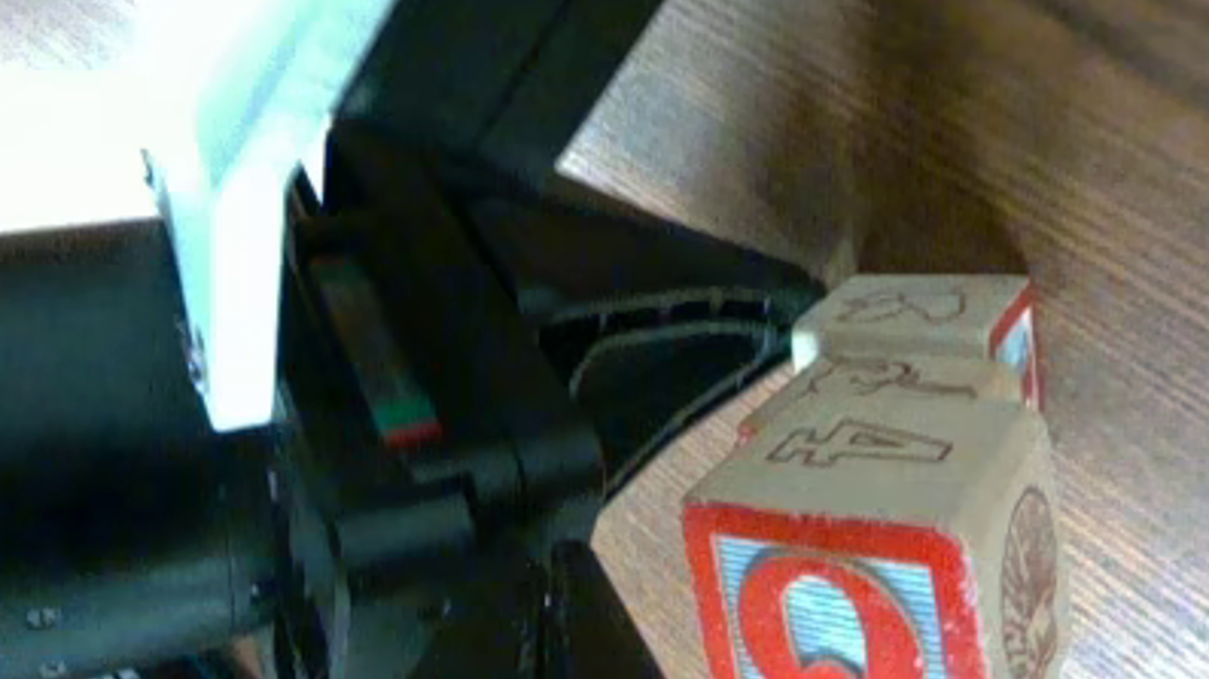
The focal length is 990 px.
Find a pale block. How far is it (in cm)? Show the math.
Pixel: (893, 315)
Endpoints: (815, 308), (1037, 345)
Span in the image = sqrt((1037 - 815)^2 + (345 - 308)^2) = 225 px
Actual span: about 3.6 cm
Distance from the camera = focal length * actual span / span in the image = 990 * 3.6 / 225 = 15.8 cm
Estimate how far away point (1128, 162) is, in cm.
15.1
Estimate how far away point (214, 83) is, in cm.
9.3
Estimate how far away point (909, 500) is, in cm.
9.7
